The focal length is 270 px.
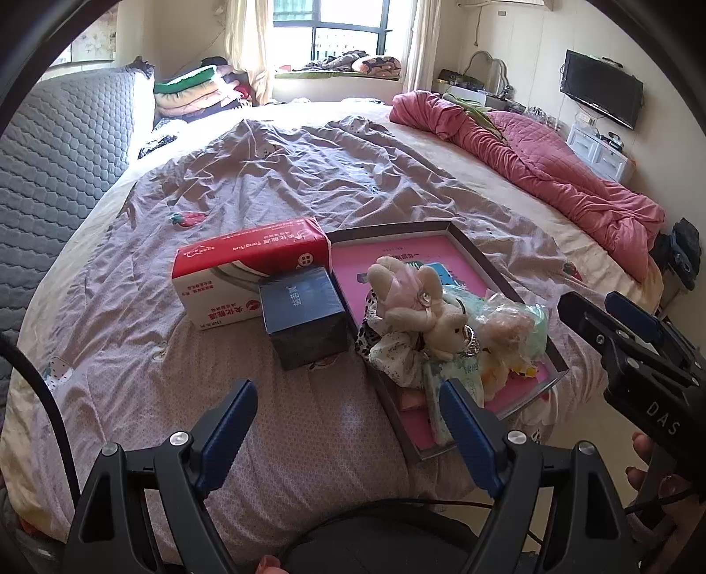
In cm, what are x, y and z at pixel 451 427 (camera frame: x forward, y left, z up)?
(9.7, -4.1, -4.8)

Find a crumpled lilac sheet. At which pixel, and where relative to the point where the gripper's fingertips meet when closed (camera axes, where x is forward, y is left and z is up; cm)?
(282,176), offset (41.4, 15.3, 33.2)

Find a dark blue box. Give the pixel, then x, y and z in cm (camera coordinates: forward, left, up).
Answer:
(304, 315), at (24.2, 4.1, -0.6)

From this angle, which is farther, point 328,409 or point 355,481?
point 328,409

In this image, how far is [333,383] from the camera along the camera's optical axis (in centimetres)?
26.8

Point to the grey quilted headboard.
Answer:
[58,145]

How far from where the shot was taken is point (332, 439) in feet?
0.746

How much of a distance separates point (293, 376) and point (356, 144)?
682 mm

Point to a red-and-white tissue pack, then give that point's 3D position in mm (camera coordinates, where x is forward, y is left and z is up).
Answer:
(238, 269), at (260, 114, 41)

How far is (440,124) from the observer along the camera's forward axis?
87.6 cm

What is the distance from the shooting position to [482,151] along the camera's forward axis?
2.532ft

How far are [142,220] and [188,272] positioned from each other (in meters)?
0.364

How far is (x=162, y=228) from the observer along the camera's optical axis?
15.93 inches

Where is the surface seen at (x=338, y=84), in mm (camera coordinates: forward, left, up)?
(2137, 128, 2364)

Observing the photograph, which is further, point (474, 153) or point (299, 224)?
point (474, 153)

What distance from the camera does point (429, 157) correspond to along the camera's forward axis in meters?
0.733

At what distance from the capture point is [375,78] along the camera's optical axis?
216.3 centimetres

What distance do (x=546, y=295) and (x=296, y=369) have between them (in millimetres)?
395

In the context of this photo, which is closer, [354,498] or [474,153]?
[354,498]

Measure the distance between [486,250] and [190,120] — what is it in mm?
1835

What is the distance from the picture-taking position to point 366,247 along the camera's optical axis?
0.386 meters
